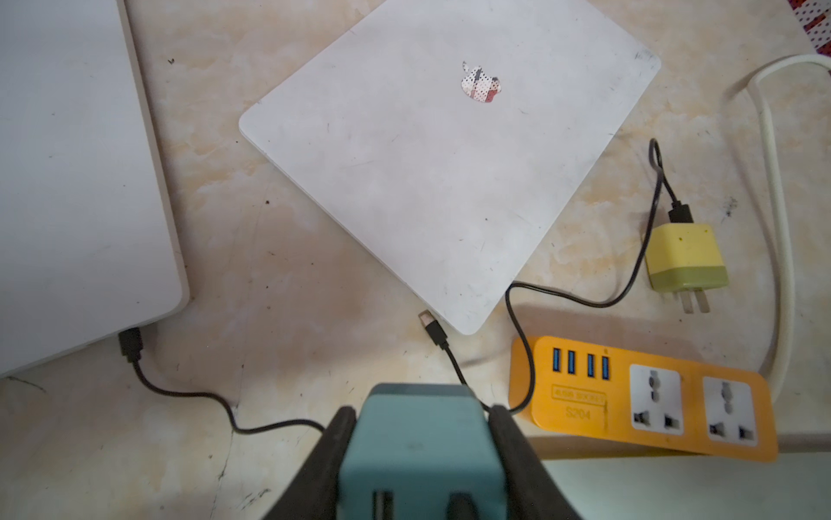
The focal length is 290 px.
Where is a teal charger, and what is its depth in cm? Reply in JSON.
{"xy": [422, 466], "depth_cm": 6.8}
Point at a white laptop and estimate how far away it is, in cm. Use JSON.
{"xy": [442, 128], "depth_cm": 21.6}
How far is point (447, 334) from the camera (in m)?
0.195
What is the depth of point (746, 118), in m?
0.278
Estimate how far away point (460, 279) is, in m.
0.192
